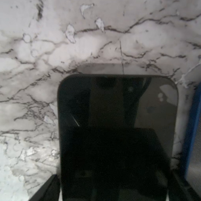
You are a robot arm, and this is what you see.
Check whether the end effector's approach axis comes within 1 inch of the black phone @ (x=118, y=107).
no

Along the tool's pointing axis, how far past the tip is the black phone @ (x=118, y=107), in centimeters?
0.8

